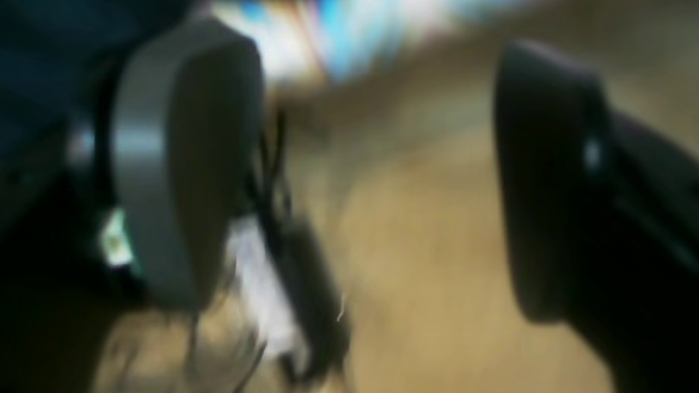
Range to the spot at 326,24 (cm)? 16.3 cm.
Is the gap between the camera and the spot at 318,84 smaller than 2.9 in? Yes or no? No.
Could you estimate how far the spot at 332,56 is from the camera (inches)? 6.5 in.
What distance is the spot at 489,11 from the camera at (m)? 0.154 m.
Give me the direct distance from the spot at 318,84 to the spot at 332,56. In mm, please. 10 mm.
